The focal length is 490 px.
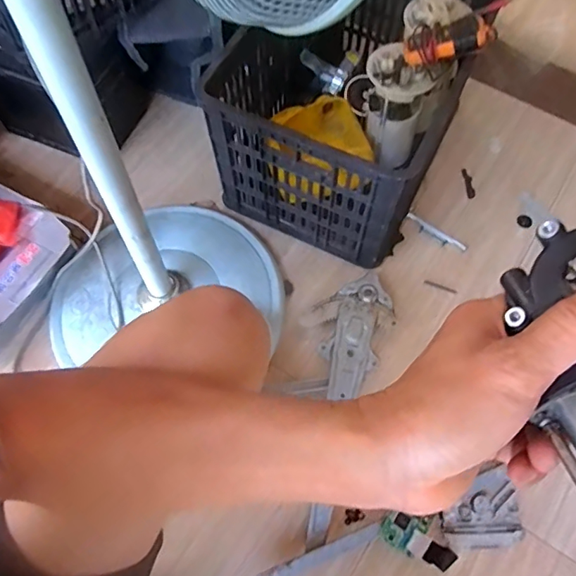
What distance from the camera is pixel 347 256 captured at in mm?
870

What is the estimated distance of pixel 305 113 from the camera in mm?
922

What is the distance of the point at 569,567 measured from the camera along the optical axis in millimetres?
672

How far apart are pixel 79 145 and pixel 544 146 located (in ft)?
2.86

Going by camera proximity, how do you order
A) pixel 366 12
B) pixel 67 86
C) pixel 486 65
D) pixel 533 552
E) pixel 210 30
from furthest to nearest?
pixel 486 65, pixel 366 12, pixel 210 30, pixel 533 552, pixel 67 86

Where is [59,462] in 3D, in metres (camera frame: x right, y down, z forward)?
(-0.120, 0.092, 0.260)

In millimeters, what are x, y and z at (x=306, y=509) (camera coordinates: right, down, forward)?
(28, 329, 722)

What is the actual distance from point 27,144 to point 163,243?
37.1 cm

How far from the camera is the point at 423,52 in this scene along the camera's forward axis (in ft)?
2.41

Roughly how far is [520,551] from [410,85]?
2.336 ft

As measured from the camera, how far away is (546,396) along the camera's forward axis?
212 millimetres

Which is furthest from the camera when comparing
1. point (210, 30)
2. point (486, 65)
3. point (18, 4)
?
point (486, 65)

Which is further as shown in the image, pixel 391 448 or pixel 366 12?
pixel 366 12

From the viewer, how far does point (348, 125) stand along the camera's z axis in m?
0.98

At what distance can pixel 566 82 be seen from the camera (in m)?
1.04

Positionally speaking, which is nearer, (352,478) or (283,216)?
(352,478)

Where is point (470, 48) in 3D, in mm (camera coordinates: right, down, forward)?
(265, -348, 723)

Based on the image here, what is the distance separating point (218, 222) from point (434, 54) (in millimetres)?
432

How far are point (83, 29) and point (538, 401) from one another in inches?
32.91

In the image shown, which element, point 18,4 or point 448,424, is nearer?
point 448,424

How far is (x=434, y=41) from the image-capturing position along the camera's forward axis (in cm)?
73.2

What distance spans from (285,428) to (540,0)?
135.0 centimetres

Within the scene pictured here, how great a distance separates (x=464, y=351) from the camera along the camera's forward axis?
0.720ft
